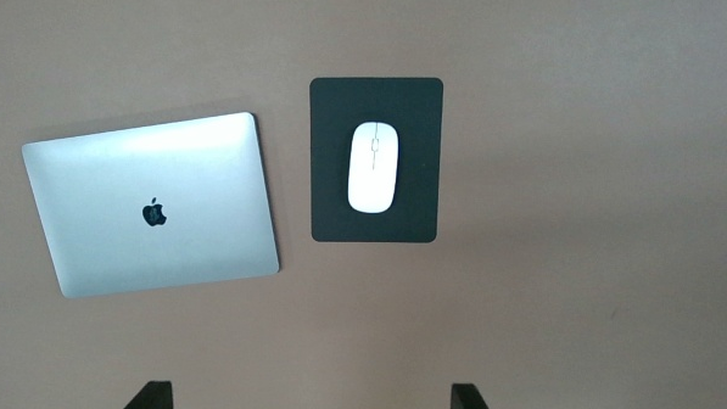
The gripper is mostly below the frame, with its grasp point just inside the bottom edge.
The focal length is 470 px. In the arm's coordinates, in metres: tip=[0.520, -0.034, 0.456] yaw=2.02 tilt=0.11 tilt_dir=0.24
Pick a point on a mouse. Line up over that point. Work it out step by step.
Mouse: pixel (374, 166)
Spot straight below the gripper: (341, 208)
Gap right in the image: about 0.042 m
Gap up in the image: about 0.055 m
Image right, in the arm's axes = (cos(yaw), sin(yaw)) = (cos(2.02), sin(2.02)) = (-0.434, 0.901)
Image up, in the arm's axes = (-sin(yaw), cos(yaw)) = (-0.901, -0.434)
Move = gap right * image right + gap up * image up = 0.042 * (-0.434, 0.901) + 0.055 * (-0.901, -0.434) = (-0.068, 0.014) m
Target = tip + move = (0.520, -0.034) + (-0.068, 0.014) = (0.452, -0.020) m
Distance to move = sqrt((-0.068)^2 + 0.014^2) = 0.069 m
Lined up already (within 0.02 m)? 0.069 >= 0.02, so no
